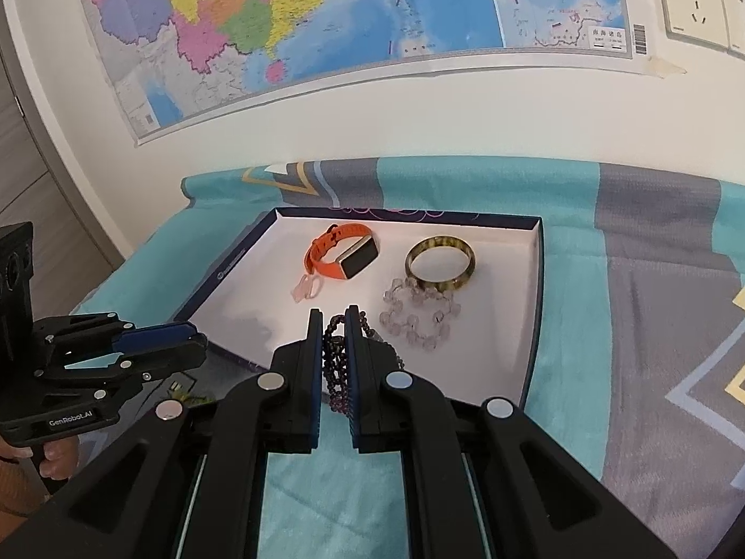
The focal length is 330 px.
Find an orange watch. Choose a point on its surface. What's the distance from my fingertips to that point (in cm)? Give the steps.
Where the fingertips would meet: pixel (334, 327), depth ≈ 12.9 cm
Orange watch: pixel (362, 253), depth ≈ 29.4 cm
Ahead = object depth - fingertip depth = 29.4 - 12.9 = 16.5 cm
Right of the fingertips ≈ 2.7 cm
Down from the fingertips ≈ -2.2 cm
Total distance = sqrt(ahead^2 + right^2 + down^2) = sqrt(16.5^2 + 2.7^2 + (-2.2)^2) = 16.9 cm
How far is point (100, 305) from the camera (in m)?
0.409
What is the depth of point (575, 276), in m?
0.207
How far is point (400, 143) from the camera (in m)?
0.360
